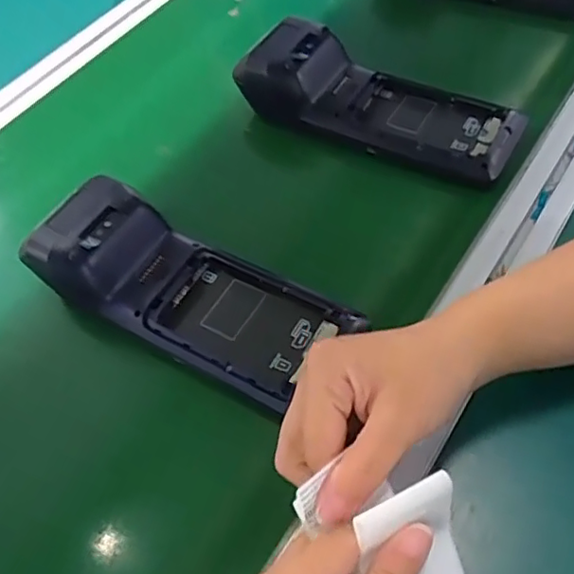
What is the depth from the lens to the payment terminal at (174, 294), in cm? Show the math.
Opposite edges: (21, 246), (367, 325)
True size across the line of sight ≈ 22.1 cm
Size in pixels = √((367 − 21)² + (325 − 246)²) = 355 px
Focal length ≈ 590 px
Depth = focal length × true size / size in pixels = 590 × 22.1 / 355 = 36.7 cm
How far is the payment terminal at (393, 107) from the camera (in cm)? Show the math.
Opposite edges: (243, 55), (516, 146)
True size across the line of sight ≈ 22.4 cm
Size in pixels = √((516 − 243)² + (146 − 55)²) = 288 px
Depth = focal length × true size / size in pixels = 590 × 22.4 / 288 = 45.9 cm
